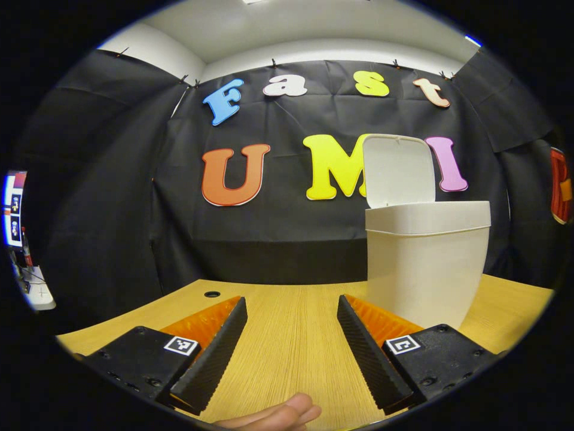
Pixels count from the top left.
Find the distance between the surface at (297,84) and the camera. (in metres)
From where the picture was taken, the surface at (297,84) is about 0.747m away.
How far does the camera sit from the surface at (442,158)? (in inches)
From where the picture was taken, the surface at (442,158) is about 22.0in away.
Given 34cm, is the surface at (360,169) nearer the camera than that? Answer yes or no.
no
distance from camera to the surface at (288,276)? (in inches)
In this image, the depth of the surface at (288,276) is roughly 25.6in.
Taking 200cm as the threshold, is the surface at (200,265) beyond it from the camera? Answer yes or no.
no
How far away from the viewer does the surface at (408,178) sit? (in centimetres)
Looking through the camera, the surface at (408,178) is about 35.0cm away.
